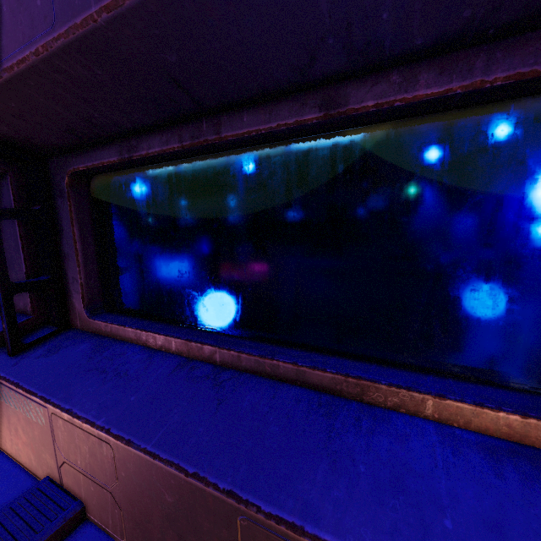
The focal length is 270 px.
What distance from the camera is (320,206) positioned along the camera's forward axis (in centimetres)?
138

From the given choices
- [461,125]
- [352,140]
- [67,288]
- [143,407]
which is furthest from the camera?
[67,288]

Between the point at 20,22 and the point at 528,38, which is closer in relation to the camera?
the point at 528,38

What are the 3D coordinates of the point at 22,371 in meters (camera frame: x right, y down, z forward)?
(-1.71, 0.70, 1.86)

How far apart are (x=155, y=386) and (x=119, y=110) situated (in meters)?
1.51

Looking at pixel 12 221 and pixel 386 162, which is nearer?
pixel 386 162

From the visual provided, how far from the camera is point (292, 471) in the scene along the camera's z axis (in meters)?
1.03

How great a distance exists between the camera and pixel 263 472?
1.04 meters

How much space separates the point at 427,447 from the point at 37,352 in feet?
8.44

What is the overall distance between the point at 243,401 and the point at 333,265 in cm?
83

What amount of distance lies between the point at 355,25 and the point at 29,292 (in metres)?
2.97

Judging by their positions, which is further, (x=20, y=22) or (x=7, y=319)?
(x=7, y=319)

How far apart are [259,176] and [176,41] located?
2.20ft

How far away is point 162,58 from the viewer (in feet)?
3.49

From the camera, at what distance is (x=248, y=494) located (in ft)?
3.22

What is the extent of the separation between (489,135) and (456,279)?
573mm

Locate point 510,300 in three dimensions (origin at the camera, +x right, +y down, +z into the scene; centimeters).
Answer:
(97, 12, 109)

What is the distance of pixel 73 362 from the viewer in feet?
6.15

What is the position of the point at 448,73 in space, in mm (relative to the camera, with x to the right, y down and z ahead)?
(613, -680, 932)

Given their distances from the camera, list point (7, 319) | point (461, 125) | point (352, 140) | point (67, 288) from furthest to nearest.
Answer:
1. point (67, 288)
2. point (7, 319)
3. point (352, 140)
4. point (461, 125)

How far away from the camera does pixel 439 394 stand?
1109 mm

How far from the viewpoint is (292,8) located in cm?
83

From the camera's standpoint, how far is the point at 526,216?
3.38 feet
